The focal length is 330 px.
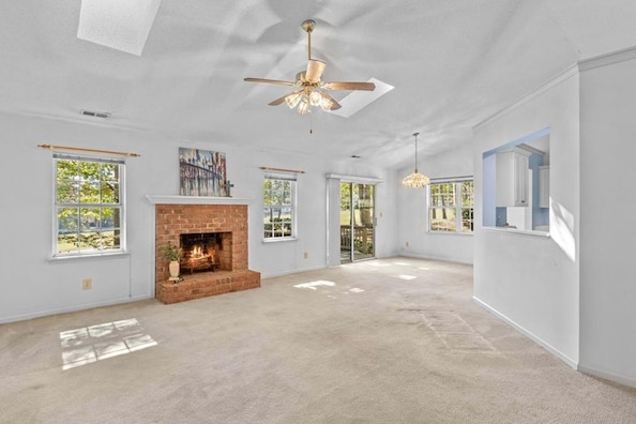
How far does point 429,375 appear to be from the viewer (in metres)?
2.62

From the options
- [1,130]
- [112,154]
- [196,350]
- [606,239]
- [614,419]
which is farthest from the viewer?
[112,154]

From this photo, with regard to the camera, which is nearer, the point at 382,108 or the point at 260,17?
the point at 260,17

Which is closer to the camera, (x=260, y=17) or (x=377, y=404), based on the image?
(x=377, y=404)

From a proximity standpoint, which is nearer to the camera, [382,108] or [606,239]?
[606,239]

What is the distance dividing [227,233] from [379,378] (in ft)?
13.3

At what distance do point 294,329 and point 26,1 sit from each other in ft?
11.8

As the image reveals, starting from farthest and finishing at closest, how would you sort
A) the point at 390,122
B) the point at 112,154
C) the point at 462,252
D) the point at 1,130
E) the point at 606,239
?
the point at 462,252 → the point at 390,122 → the point at 112,154 → the point at 1,130 → the point at 606,239

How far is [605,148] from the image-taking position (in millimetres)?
2569

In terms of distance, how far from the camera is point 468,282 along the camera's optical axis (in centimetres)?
596

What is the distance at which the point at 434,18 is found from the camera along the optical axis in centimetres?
288

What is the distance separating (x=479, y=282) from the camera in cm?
464

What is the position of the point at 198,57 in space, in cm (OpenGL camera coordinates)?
(-116, 151, -326)

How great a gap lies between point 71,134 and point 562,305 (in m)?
5.90

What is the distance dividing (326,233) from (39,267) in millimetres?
4916

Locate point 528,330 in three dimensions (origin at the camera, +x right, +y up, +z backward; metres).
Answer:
(2.21, -1.25, -3.42)

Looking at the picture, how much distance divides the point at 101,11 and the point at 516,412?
440cm

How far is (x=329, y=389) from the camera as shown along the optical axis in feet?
8.00

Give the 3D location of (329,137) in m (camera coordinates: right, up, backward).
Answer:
(0.21, 1.36, -6.06)

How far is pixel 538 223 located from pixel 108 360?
701 centimetres

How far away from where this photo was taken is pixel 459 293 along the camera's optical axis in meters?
5.16

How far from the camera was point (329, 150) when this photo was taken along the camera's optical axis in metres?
6.84

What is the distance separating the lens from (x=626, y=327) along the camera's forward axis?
2479mm
